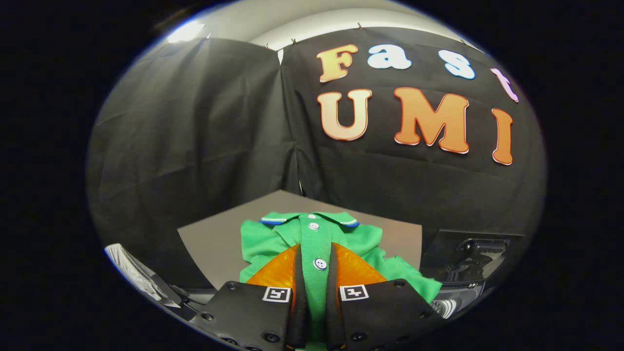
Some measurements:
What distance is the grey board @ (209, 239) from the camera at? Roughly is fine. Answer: 23 cm.
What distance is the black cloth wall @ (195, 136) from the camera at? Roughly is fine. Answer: 58 cm.
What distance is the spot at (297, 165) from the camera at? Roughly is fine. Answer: 119 cm.
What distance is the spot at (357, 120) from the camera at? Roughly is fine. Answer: 80 cm.
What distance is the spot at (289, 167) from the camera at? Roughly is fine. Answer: 114 cm.
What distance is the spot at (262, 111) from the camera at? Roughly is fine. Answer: 86 cm.
